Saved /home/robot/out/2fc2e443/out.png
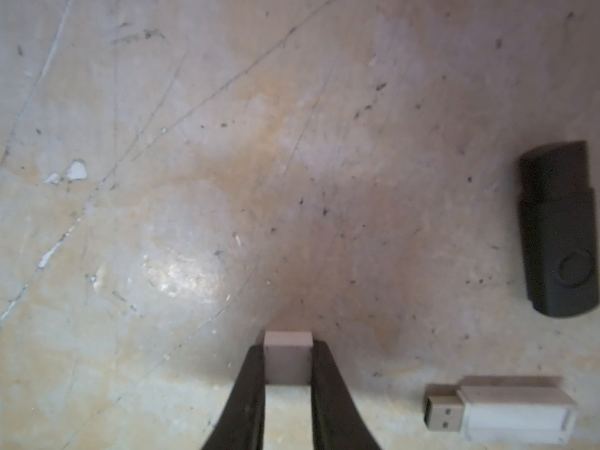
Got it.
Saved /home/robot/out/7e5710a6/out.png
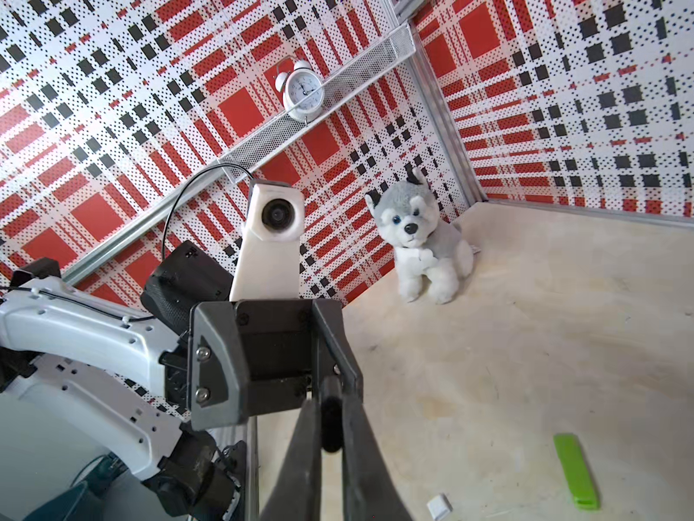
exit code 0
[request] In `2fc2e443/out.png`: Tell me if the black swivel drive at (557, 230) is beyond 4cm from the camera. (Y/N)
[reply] Y
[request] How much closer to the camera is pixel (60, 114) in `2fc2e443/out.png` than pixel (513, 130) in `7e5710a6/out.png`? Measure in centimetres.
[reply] 54.0cm
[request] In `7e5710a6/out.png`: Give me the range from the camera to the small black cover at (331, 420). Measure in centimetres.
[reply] 9.0cm
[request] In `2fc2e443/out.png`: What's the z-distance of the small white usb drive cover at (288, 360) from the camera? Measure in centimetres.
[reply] 9.1cm
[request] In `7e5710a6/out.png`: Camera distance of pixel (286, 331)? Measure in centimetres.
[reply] 19.5cm
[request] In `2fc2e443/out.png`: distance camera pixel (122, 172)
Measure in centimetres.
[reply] 8.2cm
